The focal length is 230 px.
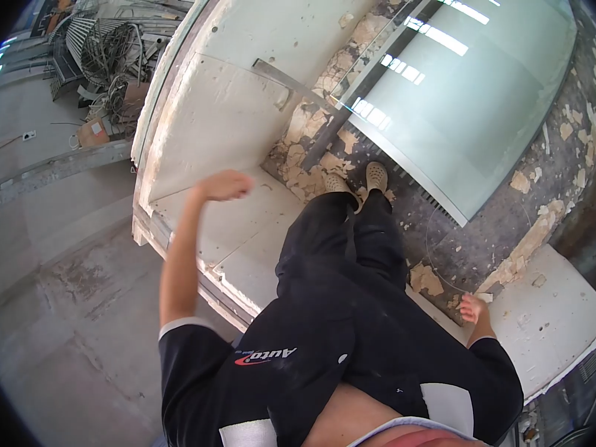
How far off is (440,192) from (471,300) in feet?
1.726

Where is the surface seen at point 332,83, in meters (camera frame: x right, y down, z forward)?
(0.195, -0.828, 1.166)

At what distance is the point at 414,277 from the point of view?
138.2 cm

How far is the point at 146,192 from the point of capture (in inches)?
27.82

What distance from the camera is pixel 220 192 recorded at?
1.401 feet

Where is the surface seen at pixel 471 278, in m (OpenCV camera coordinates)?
(1.243, 0.412, 1.271)

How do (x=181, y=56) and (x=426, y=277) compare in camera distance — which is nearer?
(x=181, y=56)

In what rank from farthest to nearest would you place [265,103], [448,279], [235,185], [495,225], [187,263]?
[448,279] → [495,225] → [265,103] → [235,185] → [187,263]

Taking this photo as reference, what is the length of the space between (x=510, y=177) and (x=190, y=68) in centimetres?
171.6

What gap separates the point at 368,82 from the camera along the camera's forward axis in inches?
35.31

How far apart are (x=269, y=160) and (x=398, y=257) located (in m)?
1.196

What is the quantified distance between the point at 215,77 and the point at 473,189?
184.5 centimetres

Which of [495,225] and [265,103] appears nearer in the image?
[265,103]

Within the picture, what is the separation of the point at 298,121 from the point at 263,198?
53.7cm

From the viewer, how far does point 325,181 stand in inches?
54.17

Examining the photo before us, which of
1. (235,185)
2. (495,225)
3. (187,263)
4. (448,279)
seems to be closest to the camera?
(187,263)

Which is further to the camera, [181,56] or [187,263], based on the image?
[181,56]

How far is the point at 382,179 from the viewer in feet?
4.038

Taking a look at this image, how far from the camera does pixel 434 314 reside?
1293mm

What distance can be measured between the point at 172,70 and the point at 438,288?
6.112 feet

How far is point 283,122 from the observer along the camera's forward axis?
1.297m

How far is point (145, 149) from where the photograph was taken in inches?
25.42

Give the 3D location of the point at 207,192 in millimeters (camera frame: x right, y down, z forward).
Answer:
(-168, -56, 401)
